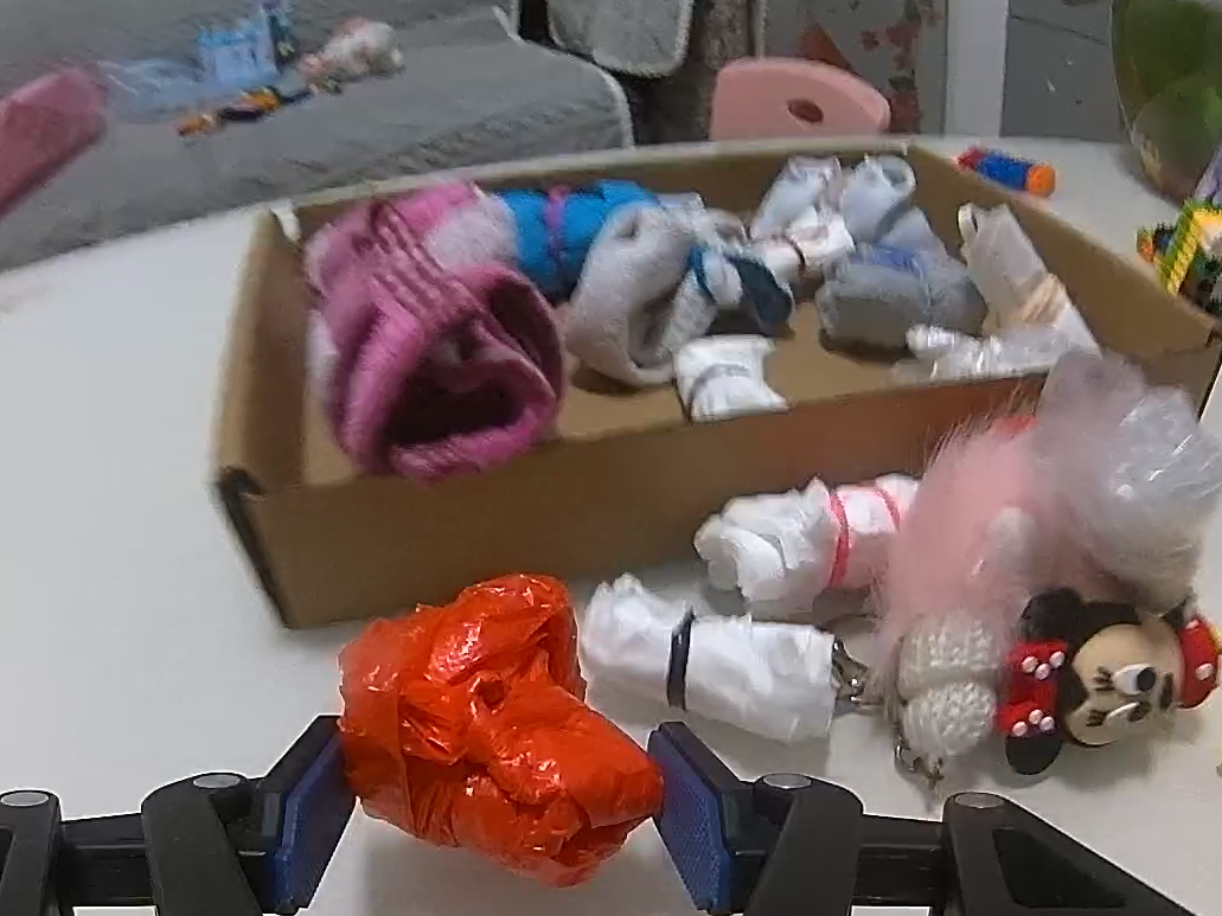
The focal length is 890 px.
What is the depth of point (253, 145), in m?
1.09
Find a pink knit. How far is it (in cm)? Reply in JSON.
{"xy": [435, 366], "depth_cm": 20.6}
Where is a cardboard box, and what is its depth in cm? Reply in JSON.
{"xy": [336, 543], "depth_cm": 21.7}
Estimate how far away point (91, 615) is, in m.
0.25
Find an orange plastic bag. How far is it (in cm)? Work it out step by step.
Location: (474, 741)
Opposite edges: (367, 808), (581, 698)
Size in the image = sqrt((581 - 367)**2 + (808 - 698)**2) = 241 px
Real size ~ 4.0 cm
Distance = focal length * real size / size in the image = 890 * 4.0 / 241 = 14.8 cm
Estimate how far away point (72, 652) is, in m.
0.24
